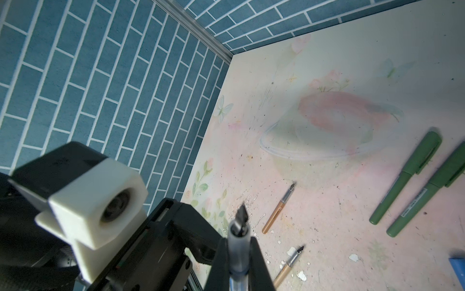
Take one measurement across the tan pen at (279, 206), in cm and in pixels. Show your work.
Physical span ≈ 12.6 cm
Edges: (263, 233), (295, 182)
Span in pixels = √((295 − 263)² + (233 − 182)²) = 60 px
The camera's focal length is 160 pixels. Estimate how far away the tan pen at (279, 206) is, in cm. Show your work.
Distance = focal length × physical span / span in pixels = 160 × 12.6 / 60 = 33.6 cm
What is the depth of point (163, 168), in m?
0.663
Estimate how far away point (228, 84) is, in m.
0.638
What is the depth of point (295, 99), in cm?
39.4
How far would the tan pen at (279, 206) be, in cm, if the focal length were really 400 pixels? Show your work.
Distance = focal length × physical span / span in pixels = 400 × 12.6 / 60 = 84.0 cm
